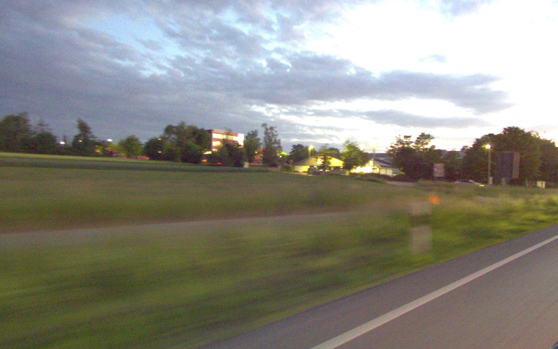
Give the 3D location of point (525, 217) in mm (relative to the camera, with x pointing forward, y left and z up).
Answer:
(13239, -9875, -1653)

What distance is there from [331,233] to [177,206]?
5867 mm

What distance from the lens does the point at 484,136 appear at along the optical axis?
74.1 m

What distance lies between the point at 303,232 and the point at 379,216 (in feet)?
10.5

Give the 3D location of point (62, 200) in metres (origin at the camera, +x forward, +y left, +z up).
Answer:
(9.37, 5.88, -0.69)

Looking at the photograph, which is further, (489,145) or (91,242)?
(489,145)

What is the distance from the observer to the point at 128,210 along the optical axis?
10.4 meters

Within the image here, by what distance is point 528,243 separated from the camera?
7972 mm

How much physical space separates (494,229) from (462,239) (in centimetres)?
256

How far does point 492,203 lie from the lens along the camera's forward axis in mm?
16342

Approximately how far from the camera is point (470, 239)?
8960 millimetres

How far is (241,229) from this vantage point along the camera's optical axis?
6.74 metres

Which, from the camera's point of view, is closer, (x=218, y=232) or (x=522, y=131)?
(x=218, y=232)

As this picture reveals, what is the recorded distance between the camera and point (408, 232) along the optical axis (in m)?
9.70

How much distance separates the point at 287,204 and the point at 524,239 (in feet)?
27.4

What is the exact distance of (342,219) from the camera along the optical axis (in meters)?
8.76

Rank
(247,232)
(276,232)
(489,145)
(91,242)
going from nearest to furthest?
(91,242), (247,232), (276,232), (489,145)

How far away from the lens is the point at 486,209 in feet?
46.2

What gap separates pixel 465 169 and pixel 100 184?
242 feet

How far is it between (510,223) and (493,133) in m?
73.3

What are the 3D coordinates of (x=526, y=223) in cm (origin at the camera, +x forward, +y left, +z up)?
(1197, -898, -172)

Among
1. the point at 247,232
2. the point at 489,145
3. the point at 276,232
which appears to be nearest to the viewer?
the point at 247,232

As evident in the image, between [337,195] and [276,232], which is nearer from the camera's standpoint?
[276,232]
